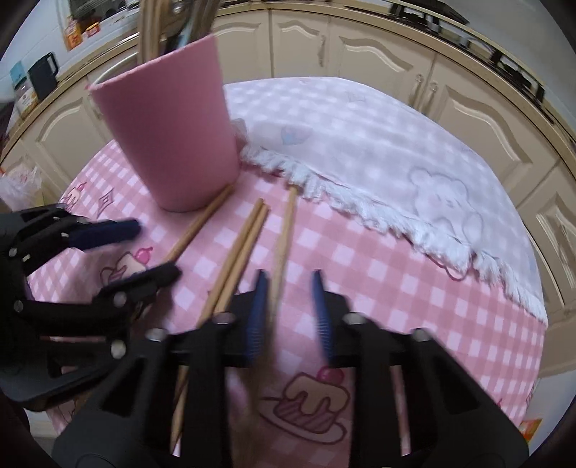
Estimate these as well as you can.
Distance (the fringed white cloth at (360, 143), the checked tablecloth at (432, 288)) - 13.4 cm
larger camera distance the checked tablecloth at (432, 288) or the fringed white cloth at (360, 143) - The fringed white cloth
more distant of the spot at (351, 289) / the spot at (423, 355) - The spot at (351, 289)
